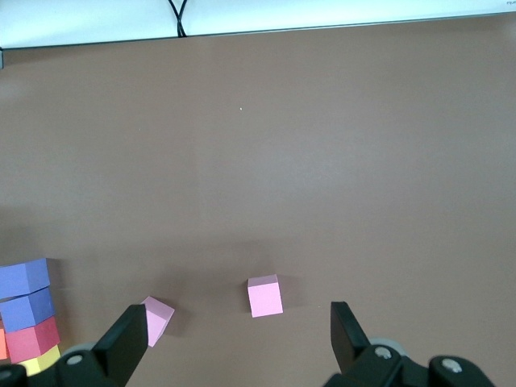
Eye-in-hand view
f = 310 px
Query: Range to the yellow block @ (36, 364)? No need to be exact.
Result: The camera is 24 in from the yellow block @ (36, 364).
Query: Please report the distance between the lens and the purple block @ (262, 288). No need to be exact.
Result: Roughly 24 in from the viewpoint.
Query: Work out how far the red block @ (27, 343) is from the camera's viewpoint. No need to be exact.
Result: Somewhere near 24 in.
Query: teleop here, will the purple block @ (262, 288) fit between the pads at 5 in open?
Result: Yes.
